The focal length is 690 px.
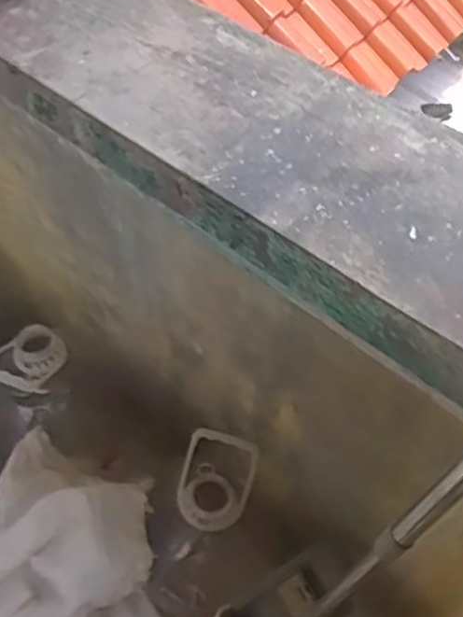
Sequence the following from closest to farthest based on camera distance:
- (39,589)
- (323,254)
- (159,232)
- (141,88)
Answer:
(323,254)
(141,88)
(159,232)
(39,589)

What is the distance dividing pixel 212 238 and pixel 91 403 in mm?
713

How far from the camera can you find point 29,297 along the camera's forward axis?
4.286ft

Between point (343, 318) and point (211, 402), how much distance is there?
51.8 cm

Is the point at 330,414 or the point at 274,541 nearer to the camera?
the point at 330,414

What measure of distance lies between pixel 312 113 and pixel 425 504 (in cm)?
37.9

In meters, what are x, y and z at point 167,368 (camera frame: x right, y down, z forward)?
(-0.101, 0.094, 1.127)

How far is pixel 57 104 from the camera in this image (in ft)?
2.353

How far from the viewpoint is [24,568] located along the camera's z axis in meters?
0.964

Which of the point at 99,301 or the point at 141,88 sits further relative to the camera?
the point at 99,301

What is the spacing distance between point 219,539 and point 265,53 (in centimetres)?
74.6

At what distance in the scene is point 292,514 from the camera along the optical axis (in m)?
1.063

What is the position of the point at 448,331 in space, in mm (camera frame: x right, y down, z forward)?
(170, 18, 542)

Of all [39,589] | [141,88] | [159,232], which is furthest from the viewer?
[39,589]

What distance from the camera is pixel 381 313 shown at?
1.869 ft

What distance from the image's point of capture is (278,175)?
63.3 cm

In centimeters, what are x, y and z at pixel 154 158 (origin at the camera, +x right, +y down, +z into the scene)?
(-7.4, -14.5, 65.8)

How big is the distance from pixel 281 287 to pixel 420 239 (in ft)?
0.450

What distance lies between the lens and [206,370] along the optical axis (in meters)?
1.021

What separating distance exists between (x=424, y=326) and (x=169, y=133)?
30.6cm

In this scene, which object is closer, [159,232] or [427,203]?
[427,203]

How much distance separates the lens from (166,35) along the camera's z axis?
75.0 cm

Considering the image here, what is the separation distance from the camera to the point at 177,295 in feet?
2.998
